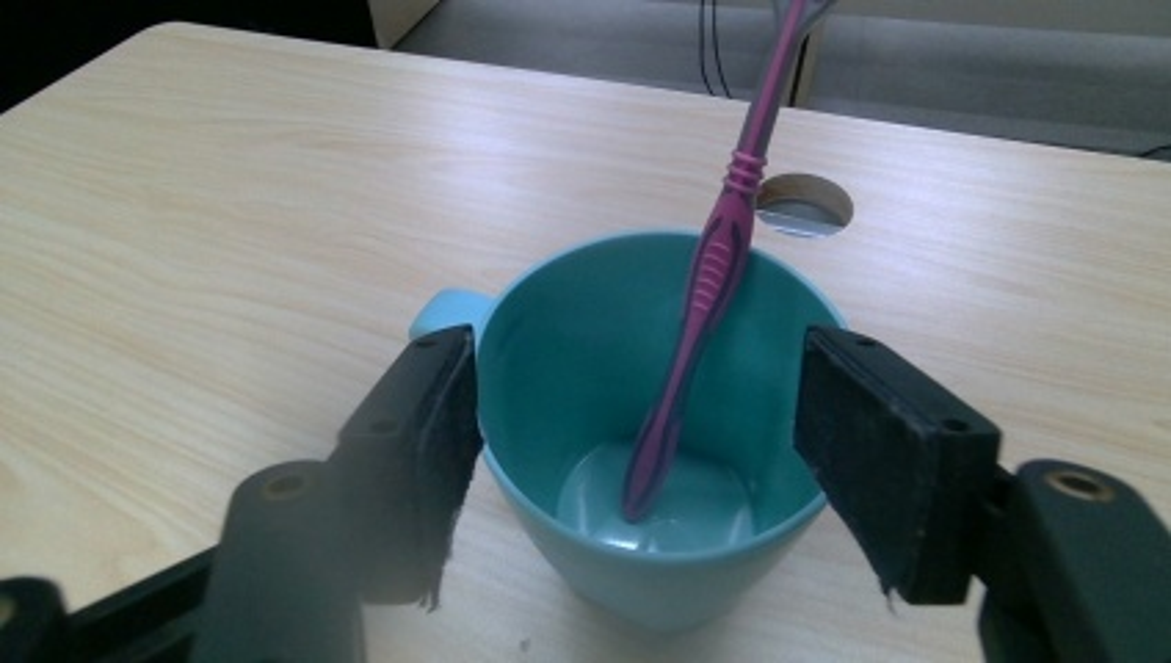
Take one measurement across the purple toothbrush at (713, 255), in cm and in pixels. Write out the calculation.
True span ≈ 1.2 cm
Edges: (696, 249), (743, 265)
Span in pixels = √((743 - 696)² + (265 - 249)²) = 50 px
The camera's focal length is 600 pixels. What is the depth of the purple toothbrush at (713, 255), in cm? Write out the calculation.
Distance = focal length × true span / span in pixels = 600 × 1.2 / 50 = 14.4 cm
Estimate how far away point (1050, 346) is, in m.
0.25
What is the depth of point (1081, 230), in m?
0.28
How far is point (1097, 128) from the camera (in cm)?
134.0
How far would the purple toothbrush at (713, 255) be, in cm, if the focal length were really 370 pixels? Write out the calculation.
Distance = focal length × true span / span in pixels = 370 × 1.2 / 50 = 8.9 cm
